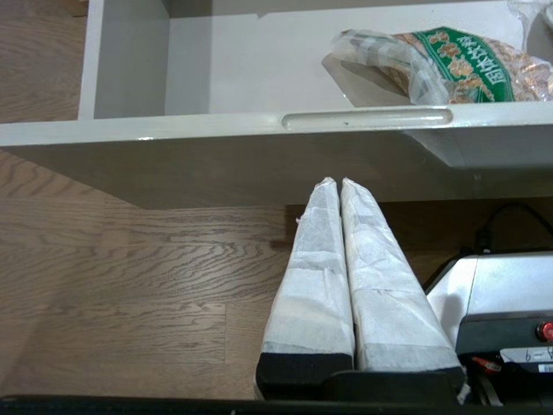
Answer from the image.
closer: the spot at pixel (27,295) or the spot at pixel (517,174) = The spot at pixel (517,174).
closer: the spot at pixel (345,72) or the spot at pixel (438,150) = The spot at pixel (438,150).
closer: the spot at pixel (257,88) or the spot at pixel (233,257) = The spot at pixel (257,88).
distance from the spot at pixel (438,150) to the spot at pixel (345,72) = 25 cm.
depth to the spot at pixel (183,52) = 54 cm.
est. distance the spot at pixel (517,174) to the spot at pixel (257,88) = 33 cm.
the spot at pixel (233,257) ↔ the spot at pixel (183,52) distance = 47 cm.
